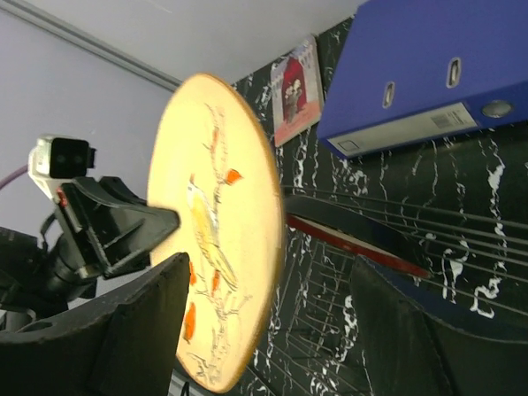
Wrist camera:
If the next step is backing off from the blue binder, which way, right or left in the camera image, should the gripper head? left
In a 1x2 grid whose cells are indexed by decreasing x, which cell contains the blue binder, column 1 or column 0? column 0
